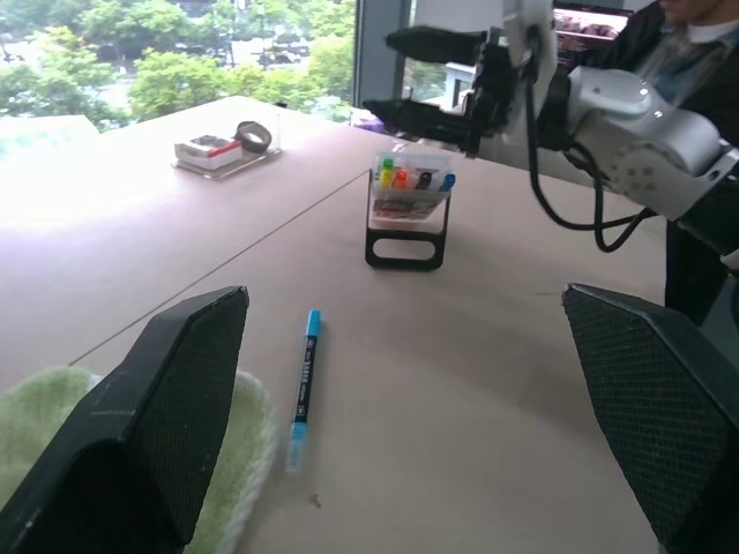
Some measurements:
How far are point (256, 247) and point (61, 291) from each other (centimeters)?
about 17.3 cm

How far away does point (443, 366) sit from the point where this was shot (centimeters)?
about 34.5 cm

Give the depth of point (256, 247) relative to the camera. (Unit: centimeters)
about 46.4 cm

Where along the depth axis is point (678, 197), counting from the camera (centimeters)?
about 29.0 cm

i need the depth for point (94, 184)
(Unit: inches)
about 21.8 in

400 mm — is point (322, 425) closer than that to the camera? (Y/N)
Y

